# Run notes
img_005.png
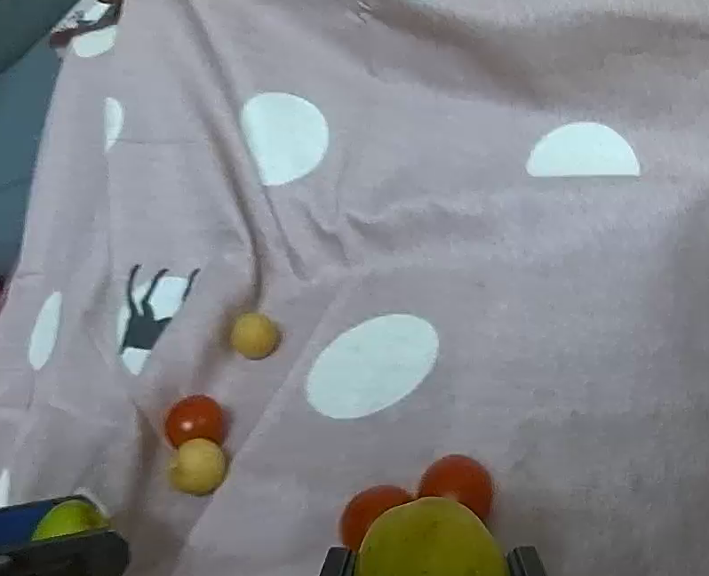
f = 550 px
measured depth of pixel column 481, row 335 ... 24.7 cm
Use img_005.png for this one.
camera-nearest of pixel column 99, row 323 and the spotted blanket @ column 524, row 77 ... the spotted blanket @ column 524, row 77
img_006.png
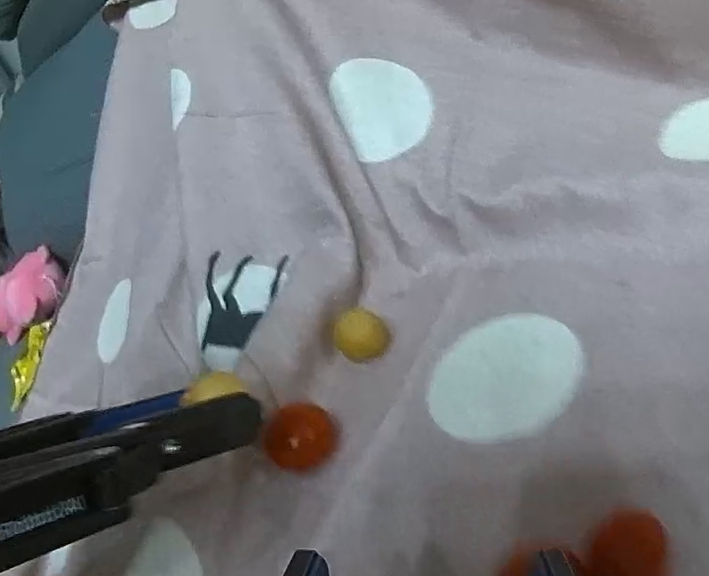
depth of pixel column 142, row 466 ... 13.8 cm
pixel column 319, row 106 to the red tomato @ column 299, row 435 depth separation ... 10.9 cm
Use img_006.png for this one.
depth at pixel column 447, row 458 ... 20.0 cm
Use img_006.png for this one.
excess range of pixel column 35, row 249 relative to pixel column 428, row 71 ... 39.6 cm
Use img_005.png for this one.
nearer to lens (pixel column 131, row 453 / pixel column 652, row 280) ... pixel column 652, row 280
